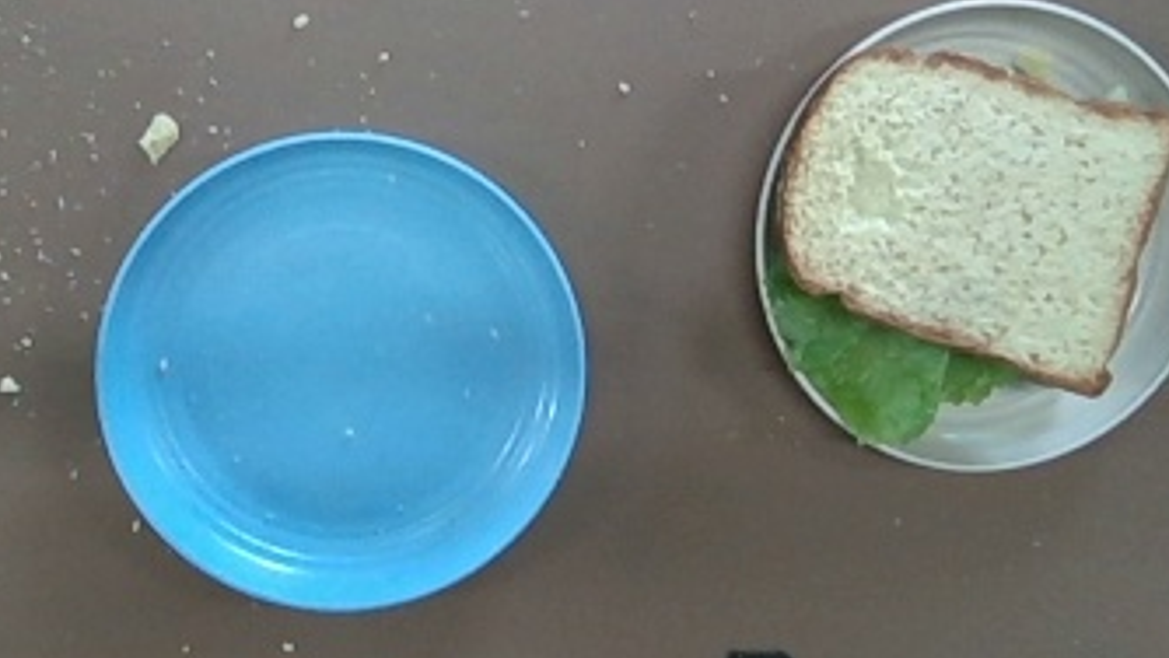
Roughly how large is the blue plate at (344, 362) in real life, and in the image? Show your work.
Actual size ≈ 19.6 cm
Opposite edges: (99, 371), (582, 371)
Size in pixels = 582 − 99 = 483 px
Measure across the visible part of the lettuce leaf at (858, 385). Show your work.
Actual size ≈ 4.3 cm
Opposite edges: (841, 421), (888, 327)
Size in pixels = √((888 − 841)² + (421 − 327)²) = 105 px
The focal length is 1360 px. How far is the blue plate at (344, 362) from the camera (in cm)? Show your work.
Depth = focal length × actual size / size in pixels = 1360 × 19.6 / 483 = 55.2 cm
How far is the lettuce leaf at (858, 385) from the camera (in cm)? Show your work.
Depth = focal length × actual size / size in pixels = 1360 × 4.3 / 105 = 55.7 cm
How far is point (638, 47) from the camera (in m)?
0.566
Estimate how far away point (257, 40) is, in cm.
55.7
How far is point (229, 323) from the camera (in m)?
0.559
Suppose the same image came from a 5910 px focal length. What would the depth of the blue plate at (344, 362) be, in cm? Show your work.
Depth = focal length × actual size / size in pixels = 5910 × 19.6 / 483 = 239.8 cm
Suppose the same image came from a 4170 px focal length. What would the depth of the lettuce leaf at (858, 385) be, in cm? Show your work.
Depth = focal length × actual size / size in pixels = 4170 × 4.3 / 105 = 170.8 cm
